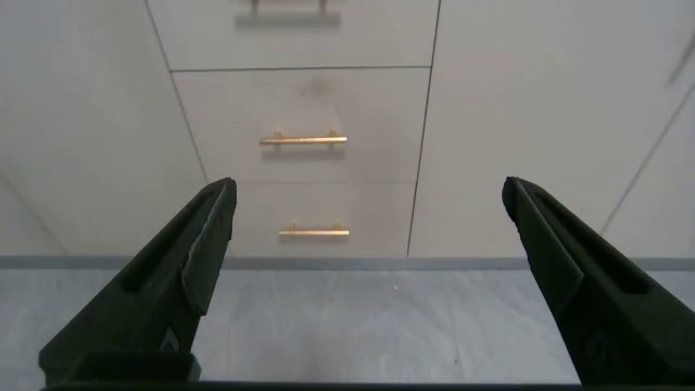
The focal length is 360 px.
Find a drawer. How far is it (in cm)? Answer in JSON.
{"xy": [367, 33], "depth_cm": 54.2}
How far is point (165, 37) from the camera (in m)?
0.533
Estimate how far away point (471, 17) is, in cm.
52.9
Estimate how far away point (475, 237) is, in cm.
86.9
